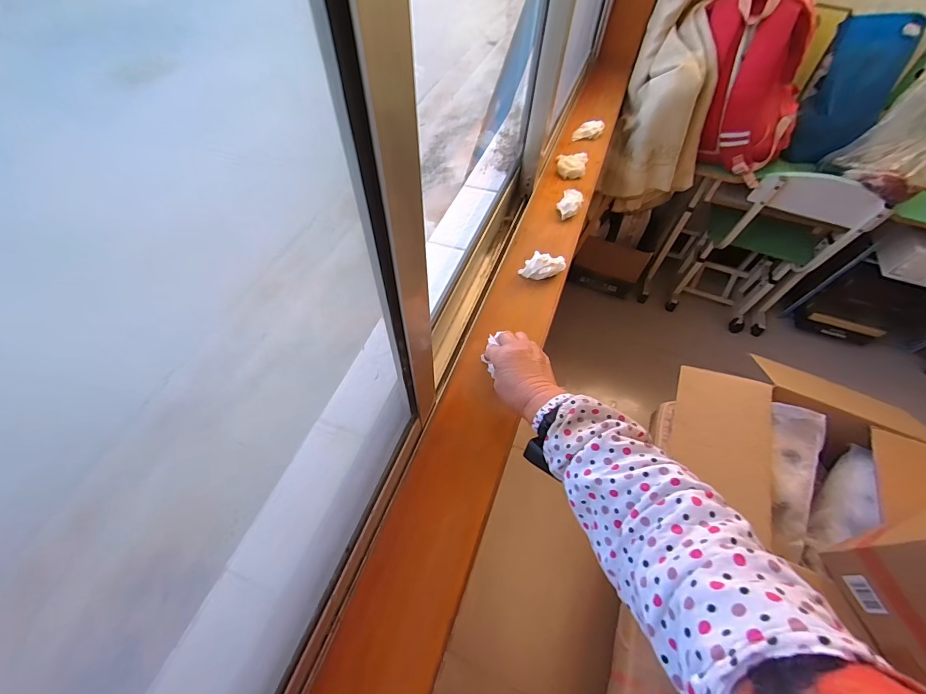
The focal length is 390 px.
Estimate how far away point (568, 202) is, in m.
0.785
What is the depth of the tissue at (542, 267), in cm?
69.0
